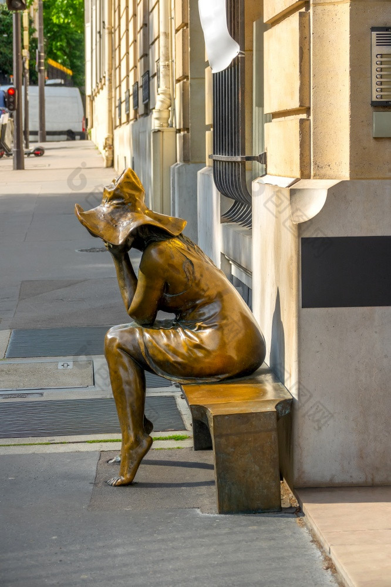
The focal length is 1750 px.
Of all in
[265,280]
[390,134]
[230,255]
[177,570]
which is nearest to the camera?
[177,570]

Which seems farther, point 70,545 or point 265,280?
point 265,280

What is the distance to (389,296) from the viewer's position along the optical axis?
8.37m

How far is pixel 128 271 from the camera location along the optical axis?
909cm

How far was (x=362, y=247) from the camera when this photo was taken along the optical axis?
8281mm

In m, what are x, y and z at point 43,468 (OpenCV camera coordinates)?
(-0.82, 0.94, 9.40)

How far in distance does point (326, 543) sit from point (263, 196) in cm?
294

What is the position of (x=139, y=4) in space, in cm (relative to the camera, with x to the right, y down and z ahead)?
(-110, -569, 3447)

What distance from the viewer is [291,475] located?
28.0 ft

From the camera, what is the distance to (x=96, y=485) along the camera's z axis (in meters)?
8.89

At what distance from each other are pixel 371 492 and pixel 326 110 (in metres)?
1.86

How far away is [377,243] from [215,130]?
6.33 meters

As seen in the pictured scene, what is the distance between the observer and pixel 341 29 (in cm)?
830

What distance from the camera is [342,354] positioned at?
27.5 ft

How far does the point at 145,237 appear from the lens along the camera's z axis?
28.7ft

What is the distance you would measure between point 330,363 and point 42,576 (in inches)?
80.4

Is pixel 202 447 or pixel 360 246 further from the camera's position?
pixel 202 447

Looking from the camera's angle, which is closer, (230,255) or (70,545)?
(70,545)

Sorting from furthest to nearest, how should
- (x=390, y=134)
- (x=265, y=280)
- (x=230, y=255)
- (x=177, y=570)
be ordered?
(x=230, y=255), (x=265, y=280), (x=390, y=134), (x=177, y=570)

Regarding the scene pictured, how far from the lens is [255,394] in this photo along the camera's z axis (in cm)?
843

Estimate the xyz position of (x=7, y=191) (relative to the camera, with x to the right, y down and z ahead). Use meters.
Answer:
(-4.78, -2.59, 44.47)

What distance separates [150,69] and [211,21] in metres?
19.3

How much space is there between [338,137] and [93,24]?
7108 centimetres
